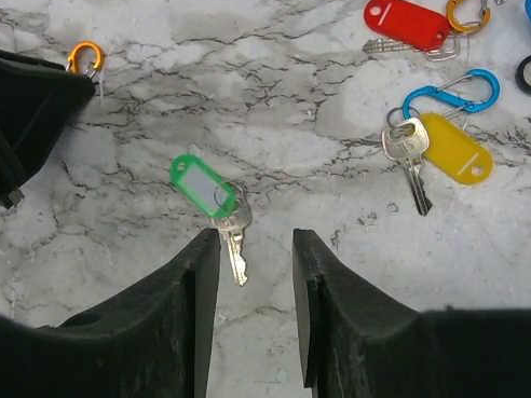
Which way does the green-tagged key near (192, 177) slide in the picture if it's pulled away from the red-tagged key near (394, 17), left or right?
Answer:
left
Going straight to the yellow-tagged key near (457, 154) from the green-tagged key near (192, 177), does the wrist move toward the image's right or left side?
Answer:
right
Imagine arms parked at each side of the frame. Which arm, left or right, would need to stretch more to reach the blue clip near (463, 106)?
Answer:
left
Would you be wrong to say the yellow-tagged key near (457, 154) is in neither the centre nor the right of the picture?
Answer:
yes
Which side should I shove the red-tagged key near (394, 17) from, left or right, so it slides out of the frame across the closer side edge?
Answer:
left
Suppose someone pokes the blue clip near (463, 106) so it slides left in the picture; does it go toward the centre or away from the centre of the frame?
Answer:
toward the centre
